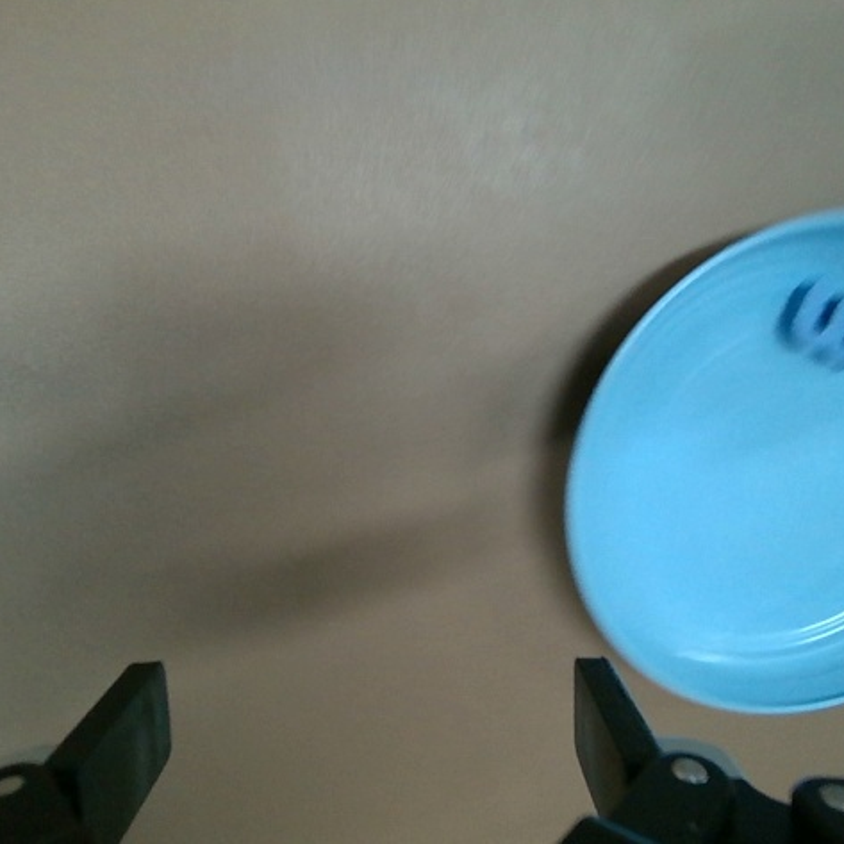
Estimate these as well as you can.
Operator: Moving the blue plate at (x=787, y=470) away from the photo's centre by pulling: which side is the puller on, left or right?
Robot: Right.
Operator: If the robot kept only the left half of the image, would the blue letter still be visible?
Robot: No.
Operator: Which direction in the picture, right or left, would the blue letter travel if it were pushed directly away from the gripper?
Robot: Right.
